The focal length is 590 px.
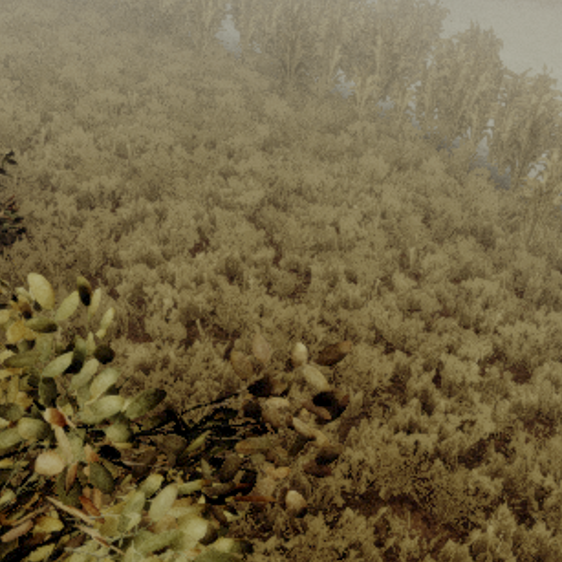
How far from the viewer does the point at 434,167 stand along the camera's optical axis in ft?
36.0

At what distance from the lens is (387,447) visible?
543cm

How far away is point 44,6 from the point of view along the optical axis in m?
17.2

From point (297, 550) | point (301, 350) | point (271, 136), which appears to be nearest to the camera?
point (301, 350)

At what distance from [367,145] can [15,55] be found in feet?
26.1

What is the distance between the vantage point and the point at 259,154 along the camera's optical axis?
1048 cm

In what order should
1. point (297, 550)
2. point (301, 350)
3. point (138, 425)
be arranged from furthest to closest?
1. point (297, 550)
2. point (138, 425)
3. point (301, 350)

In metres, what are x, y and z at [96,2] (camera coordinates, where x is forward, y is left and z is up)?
(17.78, 5.29, 8.22)

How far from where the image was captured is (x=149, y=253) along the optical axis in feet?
26.9

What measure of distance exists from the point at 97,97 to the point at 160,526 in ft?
35.3

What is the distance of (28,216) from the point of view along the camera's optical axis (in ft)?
27.6

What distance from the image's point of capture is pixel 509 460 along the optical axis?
577 centimetres

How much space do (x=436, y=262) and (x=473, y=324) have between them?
116 cm

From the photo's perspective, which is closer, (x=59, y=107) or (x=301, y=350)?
(x=301, y=350)

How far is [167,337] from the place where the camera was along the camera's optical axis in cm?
727

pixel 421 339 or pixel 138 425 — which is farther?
pixel 421 339

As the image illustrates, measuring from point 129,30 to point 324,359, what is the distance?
55.1 feet

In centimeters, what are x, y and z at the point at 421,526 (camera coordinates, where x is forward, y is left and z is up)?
(544, -131, -220)

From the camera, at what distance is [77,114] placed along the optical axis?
10992 mm

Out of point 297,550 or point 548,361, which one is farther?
point 548,361

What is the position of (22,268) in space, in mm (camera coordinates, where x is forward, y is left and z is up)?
(7183, 2740, 199)

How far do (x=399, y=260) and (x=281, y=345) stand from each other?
2926 millimetres

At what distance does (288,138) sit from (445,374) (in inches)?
257
